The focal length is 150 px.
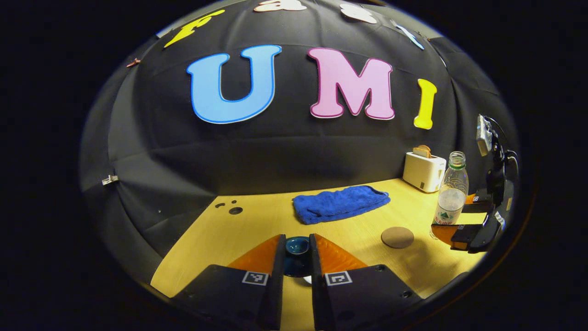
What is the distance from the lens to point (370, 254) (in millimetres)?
252

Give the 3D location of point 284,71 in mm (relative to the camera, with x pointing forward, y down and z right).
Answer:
(370, -347, -40)

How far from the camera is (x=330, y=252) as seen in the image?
10.0cm

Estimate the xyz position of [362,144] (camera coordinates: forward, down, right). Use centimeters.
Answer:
(51.8, -10.3, 24.6)

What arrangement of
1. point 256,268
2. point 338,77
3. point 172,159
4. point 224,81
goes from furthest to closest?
point 172,159 > point 338,77 > point 224,81 > point 256,268

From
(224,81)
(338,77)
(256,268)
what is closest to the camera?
(256,268)

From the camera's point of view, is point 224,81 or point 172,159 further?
point 172,159

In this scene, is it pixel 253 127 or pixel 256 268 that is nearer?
pixel 256 268

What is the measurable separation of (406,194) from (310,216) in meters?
0.432

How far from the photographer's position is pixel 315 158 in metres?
0.527

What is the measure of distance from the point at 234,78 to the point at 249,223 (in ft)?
1.697

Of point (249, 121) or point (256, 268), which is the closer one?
point (256, 268)

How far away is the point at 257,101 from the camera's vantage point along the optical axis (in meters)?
0.395

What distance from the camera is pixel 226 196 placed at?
60.4 centimetres

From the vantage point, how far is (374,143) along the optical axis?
0.521 metres

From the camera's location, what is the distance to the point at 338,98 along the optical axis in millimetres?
426

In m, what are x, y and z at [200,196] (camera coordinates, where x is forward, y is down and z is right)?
(0.560, 0.146, -0.441)

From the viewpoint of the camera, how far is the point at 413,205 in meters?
0.405

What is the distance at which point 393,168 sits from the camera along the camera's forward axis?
1.984 ft

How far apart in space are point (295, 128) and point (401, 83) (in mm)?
515

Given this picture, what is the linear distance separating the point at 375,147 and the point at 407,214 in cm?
32.0

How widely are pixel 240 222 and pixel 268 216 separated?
0.098m

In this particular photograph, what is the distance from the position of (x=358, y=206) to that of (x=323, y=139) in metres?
0.276
